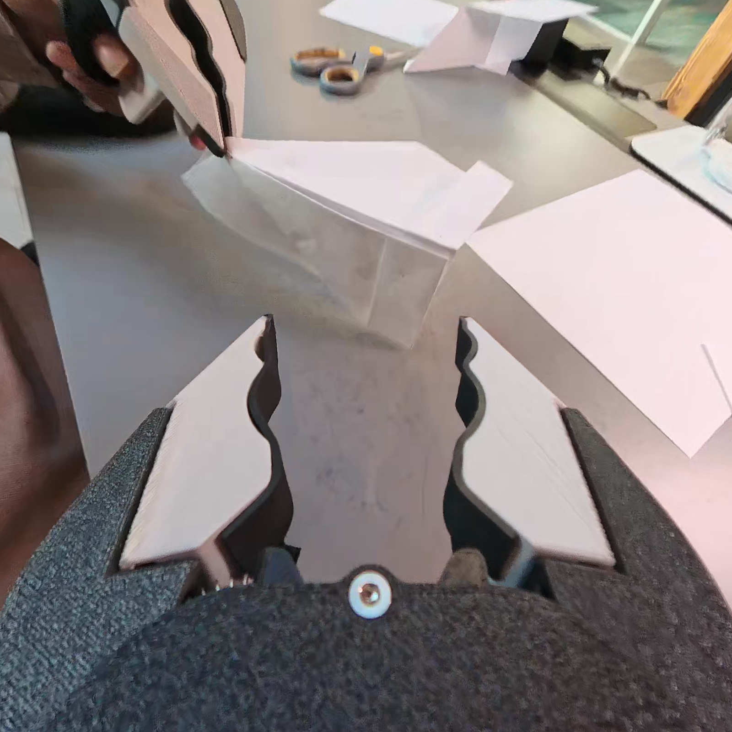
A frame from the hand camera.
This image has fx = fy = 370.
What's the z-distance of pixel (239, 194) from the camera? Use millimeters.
201 mm
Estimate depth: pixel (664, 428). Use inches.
9.2 in
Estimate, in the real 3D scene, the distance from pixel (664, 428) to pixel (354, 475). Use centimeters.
20.0 cm
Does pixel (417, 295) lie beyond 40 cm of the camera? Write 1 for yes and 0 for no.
0
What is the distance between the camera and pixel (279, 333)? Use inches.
9.1 in
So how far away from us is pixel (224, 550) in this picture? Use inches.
2.5 in
